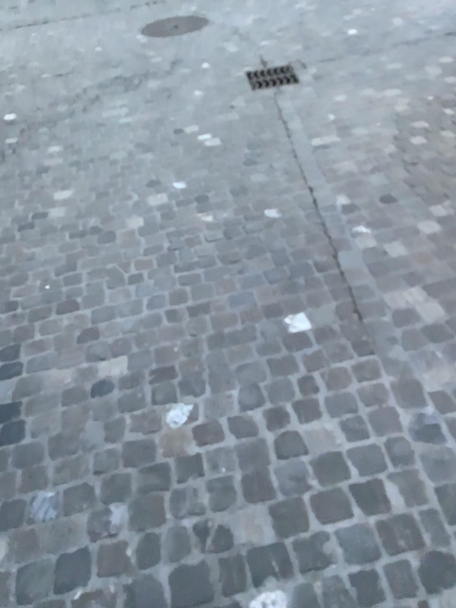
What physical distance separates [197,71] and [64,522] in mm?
4161

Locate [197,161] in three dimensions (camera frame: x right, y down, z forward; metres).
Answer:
(-0.18, -0.83, 3.05)

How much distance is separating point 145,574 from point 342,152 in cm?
242

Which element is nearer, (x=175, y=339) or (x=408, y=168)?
(x=175, y=339)

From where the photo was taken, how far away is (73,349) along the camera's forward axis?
189 cm

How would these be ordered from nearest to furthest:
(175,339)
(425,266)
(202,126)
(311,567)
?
(311,567)
(175,339)
(425,266)
(202,126)

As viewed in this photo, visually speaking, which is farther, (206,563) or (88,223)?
(88,223)

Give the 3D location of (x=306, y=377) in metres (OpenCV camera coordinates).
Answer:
(0.26, 0.27, 1.65)

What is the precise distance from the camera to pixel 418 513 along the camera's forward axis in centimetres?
127

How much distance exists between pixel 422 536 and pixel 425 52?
3.96m

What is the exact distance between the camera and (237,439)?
149 cm

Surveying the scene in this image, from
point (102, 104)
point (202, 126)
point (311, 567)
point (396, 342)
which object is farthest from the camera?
point (102, 104)

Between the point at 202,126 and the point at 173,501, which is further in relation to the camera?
the point at 202,126

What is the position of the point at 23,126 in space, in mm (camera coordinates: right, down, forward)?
(-1603, -1354, 3924)

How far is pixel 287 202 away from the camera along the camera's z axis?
2553mm

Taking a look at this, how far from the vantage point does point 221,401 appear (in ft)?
5.29

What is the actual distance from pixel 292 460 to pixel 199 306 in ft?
2.56

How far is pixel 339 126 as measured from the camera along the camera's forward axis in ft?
10.4

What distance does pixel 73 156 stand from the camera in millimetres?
3344

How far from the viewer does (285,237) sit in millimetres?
2309

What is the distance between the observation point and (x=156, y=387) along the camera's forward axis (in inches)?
66.6

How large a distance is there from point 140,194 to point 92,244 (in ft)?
1.66

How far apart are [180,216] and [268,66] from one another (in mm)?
2507
